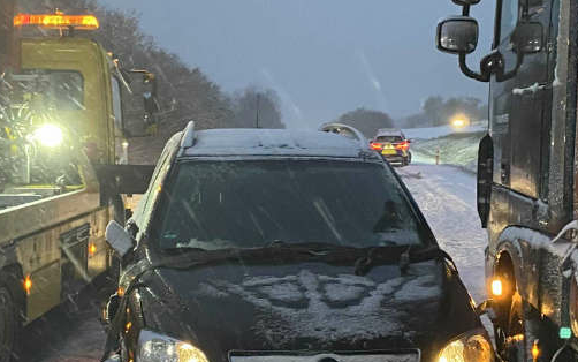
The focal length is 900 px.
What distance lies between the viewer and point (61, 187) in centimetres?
838

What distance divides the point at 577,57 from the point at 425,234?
73.9 inches

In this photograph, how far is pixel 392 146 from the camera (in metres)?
44.6

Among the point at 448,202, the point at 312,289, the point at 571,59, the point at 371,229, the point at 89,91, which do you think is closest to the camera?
the point at 571,59

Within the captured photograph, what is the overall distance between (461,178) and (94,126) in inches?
1023

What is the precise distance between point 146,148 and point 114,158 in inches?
1174

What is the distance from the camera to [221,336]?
13.2 ft

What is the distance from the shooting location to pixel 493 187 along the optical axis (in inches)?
227

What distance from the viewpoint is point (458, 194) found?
83.2ft

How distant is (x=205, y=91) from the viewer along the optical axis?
201 ft

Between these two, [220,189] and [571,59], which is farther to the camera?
[220,189]

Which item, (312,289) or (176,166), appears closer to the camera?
(312,289)

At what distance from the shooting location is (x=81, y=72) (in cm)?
971

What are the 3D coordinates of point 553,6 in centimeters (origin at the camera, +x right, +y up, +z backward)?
(126, 83, -422)

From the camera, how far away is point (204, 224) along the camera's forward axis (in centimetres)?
521

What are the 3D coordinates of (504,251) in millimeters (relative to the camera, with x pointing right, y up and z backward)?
(1250, -409, -5158)

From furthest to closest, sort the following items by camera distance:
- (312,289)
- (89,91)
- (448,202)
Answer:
1. (448,202)
2. (89,91)
3. (312,289)

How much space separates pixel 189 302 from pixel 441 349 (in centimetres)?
119

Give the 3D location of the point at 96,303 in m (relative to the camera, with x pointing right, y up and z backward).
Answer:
(-2.05, -1.31, -9.67)

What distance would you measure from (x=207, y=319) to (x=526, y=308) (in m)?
1.63

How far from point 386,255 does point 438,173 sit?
108 ft

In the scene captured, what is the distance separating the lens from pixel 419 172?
3734cm

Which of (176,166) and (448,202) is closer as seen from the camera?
(176,166)
